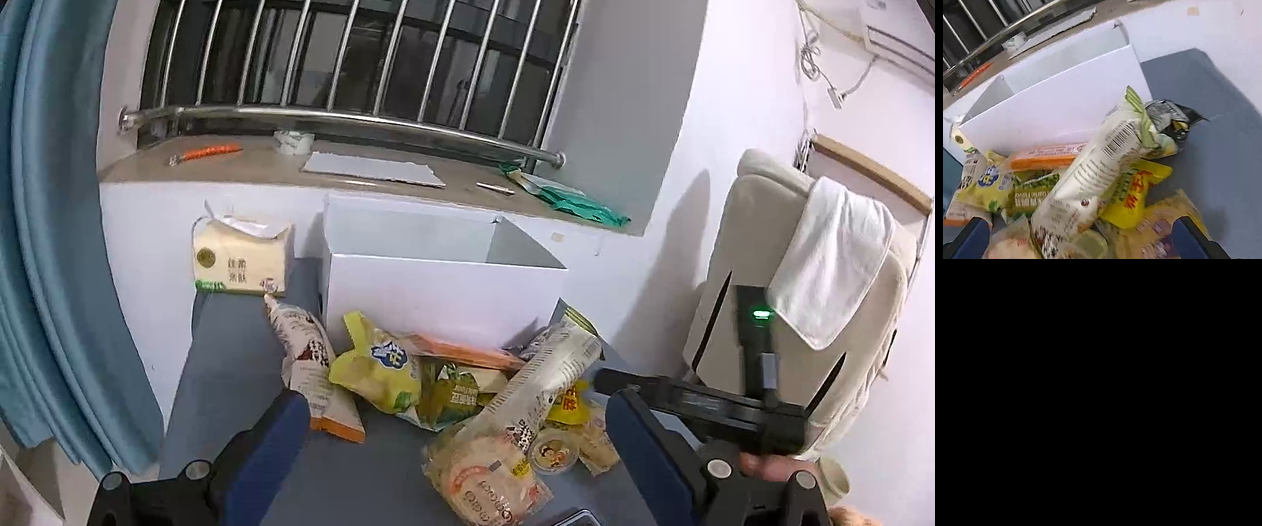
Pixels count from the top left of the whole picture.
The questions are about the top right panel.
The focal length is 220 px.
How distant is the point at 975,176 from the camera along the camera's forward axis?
0.291 metres

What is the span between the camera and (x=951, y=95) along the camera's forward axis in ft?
2.360

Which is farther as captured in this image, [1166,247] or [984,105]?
[984,105]

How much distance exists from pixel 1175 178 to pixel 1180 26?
0.364 meters

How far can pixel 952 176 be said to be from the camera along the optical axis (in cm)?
64.4

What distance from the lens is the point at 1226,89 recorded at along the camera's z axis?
0.988ft

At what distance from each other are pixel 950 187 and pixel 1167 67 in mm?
763

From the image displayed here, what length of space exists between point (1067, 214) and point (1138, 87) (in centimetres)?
17.5

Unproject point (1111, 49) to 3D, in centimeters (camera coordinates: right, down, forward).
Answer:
(2.0, -16.4, 43.0)

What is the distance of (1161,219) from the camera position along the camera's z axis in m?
0.175

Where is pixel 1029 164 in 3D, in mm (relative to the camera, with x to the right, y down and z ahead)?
(-91, 43, 262)

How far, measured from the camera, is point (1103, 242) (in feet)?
0.576

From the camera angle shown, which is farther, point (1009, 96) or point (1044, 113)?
point (1009, 96)

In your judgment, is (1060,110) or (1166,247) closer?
(1166,247)

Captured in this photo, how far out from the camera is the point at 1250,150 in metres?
0.208

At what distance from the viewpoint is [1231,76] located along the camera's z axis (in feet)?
1.629

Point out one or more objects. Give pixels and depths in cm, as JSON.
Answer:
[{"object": "long white pack", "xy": [1093, 170], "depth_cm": 17.5}, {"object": "small round cup", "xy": [1088, 249], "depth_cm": 16.8}, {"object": "yellow bag", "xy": [989, 188], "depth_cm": 25.1}, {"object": "green pack", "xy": [1032, 191], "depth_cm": 23.8}, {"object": "orange pack", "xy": [1043, 156], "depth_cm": 26.8}]

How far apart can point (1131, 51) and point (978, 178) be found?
0.260 meters
